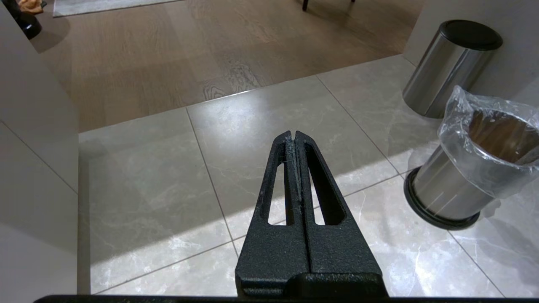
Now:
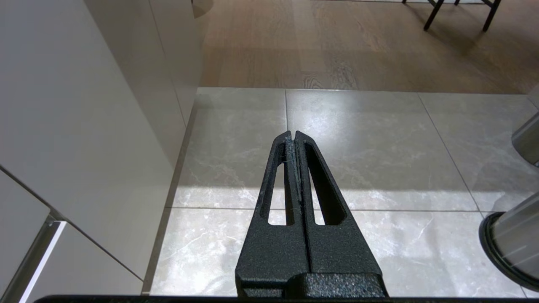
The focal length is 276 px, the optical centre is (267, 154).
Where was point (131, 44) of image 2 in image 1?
out of view
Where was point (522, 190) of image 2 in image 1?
[424, 142]
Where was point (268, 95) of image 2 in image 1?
[168, 119]
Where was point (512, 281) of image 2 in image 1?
[440, 228]
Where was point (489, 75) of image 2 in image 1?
[369, 43]
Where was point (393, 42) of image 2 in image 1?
[279, 29]
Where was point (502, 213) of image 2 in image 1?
[418, 170]
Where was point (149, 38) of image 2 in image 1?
out of view
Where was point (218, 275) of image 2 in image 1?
out of view
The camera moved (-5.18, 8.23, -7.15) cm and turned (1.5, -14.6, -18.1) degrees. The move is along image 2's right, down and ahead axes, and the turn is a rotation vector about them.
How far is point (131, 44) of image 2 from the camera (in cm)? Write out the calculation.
Same point in image 1: out of view, so can't triangulate
Estimated depth ≈ 53.5 cm
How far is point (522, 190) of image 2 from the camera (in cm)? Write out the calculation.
Same point in image 1: (424, 142)
Lens distortion: small
With the camera's turn undone = (424, 142) rotated by (-1.5, 14.6, 18.1) degrees = (528, 220)
Parallax in y = 220 − 190 = 30 px
Pixels from centre = 220 − 154 = 66 px
Depth = (focal length × move down − pixels from centre × move ahead) ÷ parallax = (276 × 8.23 − 66 × (-7.15)) ÷ 30 = (2271.48 − (-471.9)) ÷ 30 = 2743.38 ÷ 30 = 91.4 cm
